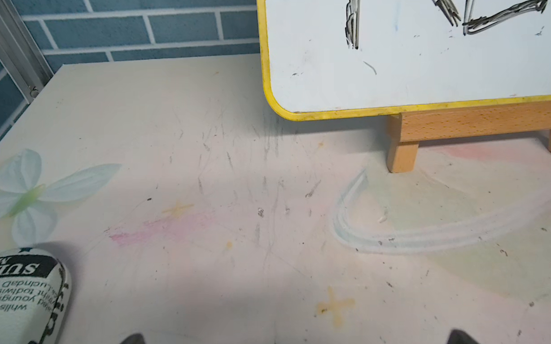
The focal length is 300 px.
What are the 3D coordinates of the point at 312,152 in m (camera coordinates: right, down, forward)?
(0.034, -0.016, 0.268)

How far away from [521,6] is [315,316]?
0.807 ft

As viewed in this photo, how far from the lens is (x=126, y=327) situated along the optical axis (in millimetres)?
184

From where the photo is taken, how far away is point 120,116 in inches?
12.74

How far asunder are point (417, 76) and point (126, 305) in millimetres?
242

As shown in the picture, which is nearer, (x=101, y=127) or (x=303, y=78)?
(x=303, y=78)

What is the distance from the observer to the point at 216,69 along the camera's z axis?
1.239ft

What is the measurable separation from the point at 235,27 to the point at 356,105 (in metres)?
0.260

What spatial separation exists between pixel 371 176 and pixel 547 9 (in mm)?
170

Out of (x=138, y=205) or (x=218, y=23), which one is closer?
(x=138, y=205)

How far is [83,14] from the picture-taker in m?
0.391

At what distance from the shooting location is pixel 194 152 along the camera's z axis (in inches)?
11.01

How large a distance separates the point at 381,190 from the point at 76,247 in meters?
0.226

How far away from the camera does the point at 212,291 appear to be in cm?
19.4

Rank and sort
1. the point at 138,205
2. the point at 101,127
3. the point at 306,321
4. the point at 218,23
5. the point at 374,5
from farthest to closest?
the point at 218,23
the point at 101,127
the point at 138,205
the point at 374,5
the point at 306,321

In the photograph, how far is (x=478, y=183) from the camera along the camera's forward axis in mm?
235

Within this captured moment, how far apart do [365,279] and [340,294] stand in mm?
19

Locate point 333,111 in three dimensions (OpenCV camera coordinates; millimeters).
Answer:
(44, -42, 219)

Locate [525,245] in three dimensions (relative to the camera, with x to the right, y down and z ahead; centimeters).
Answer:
(17.4, 4.8, 19.9)

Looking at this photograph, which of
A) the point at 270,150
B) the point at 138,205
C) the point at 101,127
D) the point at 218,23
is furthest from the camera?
the point at 218,23

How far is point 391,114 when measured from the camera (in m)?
0.221

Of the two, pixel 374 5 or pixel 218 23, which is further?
pixel 218 23

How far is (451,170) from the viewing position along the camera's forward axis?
0.805ft
